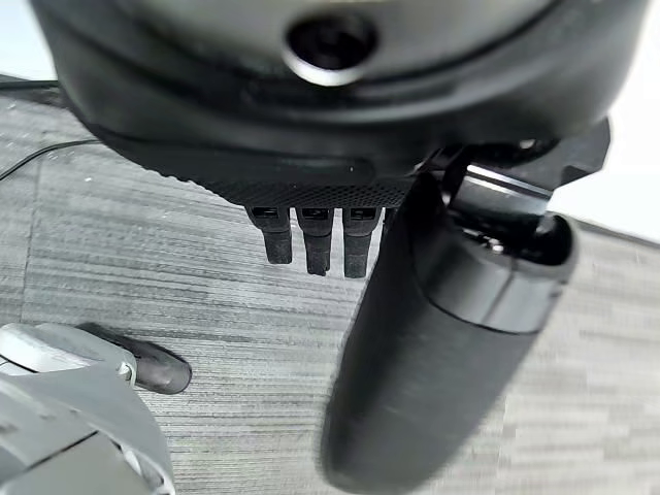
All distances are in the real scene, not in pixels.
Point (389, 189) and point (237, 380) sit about 55.8 centimetres from each other.
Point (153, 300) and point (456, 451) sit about 55.0 centimetres from each other.
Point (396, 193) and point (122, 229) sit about 55.0 centimetres from each other.
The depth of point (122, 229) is 49.7 centimetres.
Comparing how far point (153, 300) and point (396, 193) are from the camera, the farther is point (153, 300).
